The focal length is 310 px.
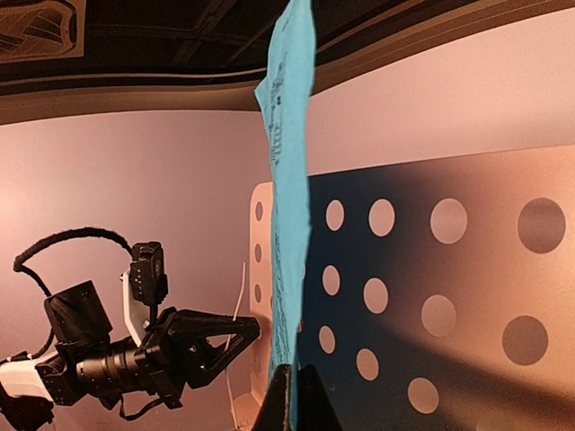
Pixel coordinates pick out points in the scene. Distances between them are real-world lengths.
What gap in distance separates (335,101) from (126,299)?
0.631m

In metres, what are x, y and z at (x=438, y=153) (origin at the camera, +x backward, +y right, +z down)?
(-0.491, 0.260, -0.105)

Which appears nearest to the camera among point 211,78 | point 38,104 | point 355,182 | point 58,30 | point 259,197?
point 355,182

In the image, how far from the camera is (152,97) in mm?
2980

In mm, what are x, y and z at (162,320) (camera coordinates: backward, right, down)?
(-273, -129, 107)

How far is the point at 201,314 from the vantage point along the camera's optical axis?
277 mm

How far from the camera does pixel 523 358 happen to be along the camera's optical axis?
3.17 inches

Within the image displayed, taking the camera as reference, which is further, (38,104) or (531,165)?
(38,104)

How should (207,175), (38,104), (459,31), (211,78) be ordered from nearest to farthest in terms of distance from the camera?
(207,175) < (459,31) < (38,104) < (211,78)

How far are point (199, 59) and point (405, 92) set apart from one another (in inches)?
125.64

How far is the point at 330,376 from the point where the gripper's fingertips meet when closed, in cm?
11.4

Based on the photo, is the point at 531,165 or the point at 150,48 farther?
the point at 150,48

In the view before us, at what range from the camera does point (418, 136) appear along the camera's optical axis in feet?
1.714

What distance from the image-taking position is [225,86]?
137.52 inches

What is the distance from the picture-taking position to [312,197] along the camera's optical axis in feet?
0.711

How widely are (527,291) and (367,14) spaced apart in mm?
2661

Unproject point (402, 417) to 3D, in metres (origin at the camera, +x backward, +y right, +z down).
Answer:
(-0.127, 0.058, 0.107)

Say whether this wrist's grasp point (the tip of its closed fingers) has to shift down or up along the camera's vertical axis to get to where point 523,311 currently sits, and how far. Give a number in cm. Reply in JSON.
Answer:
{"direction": "up", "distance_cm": 1.9}

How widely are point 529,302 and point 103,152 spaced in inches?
30.78

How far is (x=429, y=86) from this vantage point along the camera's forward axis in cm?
48.3

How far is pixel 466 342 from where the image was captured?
10.4 cm

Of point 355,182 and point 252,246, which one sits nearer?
point 355,182

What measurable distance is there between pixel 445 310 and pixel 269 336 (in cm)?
20.0

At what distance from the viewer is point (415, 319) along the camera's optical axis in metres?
0.130

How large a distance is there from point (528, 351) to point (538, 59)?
454 mm

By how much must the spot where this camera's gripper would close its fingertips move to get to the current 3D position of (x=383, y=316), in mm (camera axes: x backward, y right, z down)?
(-57, 46, 0)

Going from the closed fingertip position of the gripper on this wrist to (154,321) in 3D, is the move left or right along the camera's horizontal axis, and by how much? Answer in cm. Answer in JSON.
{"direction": "left", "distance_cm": 13.3}
